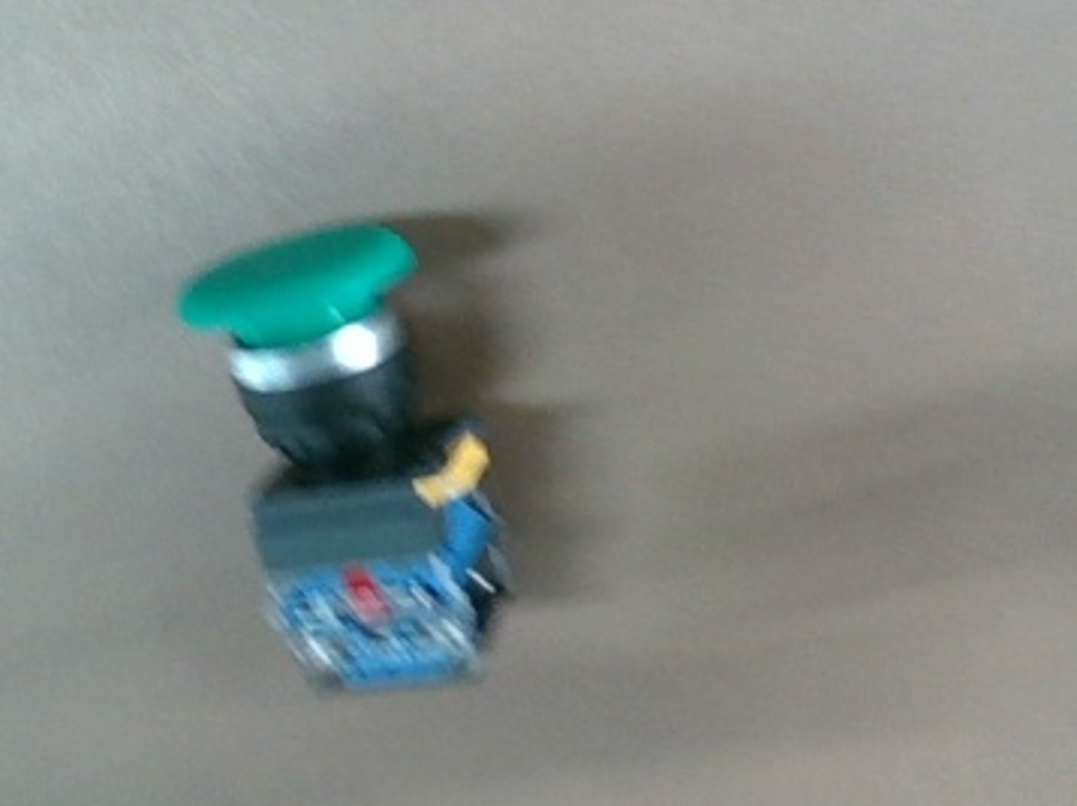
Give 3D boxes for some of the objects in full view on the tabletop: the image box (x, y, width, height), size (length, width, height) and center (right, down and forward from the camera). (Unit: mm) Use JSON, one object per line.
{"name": "green push button switch", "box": [177, 226, 238, 123], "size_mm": [36, 15, 29], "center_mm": [-37, -21, 202]}

